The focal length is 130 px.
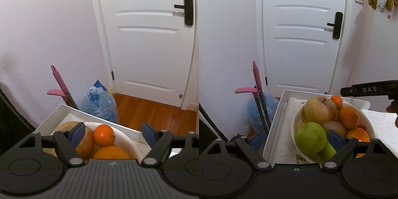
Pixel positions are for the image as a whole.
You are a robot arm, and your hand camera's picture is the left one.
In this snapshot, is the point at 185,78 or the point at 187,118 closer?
the point at 185,78

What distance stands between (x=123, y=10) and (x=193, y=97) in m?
0.999

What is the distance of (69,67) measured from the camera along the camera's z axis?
89.1cm

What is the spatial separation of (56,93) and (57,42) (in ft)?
1.475

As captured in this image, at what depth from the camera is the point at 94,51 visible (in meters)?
1.080

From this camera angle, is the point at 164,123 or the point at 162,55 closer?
the point at 162,55

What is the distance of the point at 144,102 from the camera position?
130.6cm

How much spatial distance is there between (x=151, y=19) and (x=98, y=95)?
69.2 centimetres

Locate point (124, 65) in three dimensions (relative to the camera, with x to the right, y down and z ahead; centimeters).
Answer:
(24.0, -32.7, 116.7)

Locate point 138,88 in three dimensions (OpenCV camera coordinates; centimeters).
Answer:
(40.6, -11.5, 125.8)

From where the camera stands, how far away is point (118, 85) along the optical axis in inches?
54.81

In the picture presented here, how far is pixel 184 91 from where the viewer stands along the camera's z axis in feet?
3.187

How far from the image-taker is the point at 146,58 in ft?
3.220

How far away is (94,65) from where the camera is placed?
1129mm

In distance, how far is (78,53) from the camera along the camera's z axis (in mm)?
928

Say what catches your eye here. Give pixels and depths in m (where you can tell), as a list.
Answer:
- small orange (104, 135): 0.191 m
- big apple (86, 143): 0.183 m
- bagged blue water bottle (99, 106)

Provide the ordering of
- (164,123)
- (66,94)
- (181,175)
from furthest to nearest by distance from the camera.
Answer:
1. (164,123)
2. (66,94)
3. (181,175)

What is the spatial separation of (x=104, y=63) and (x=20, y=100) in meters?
0.896
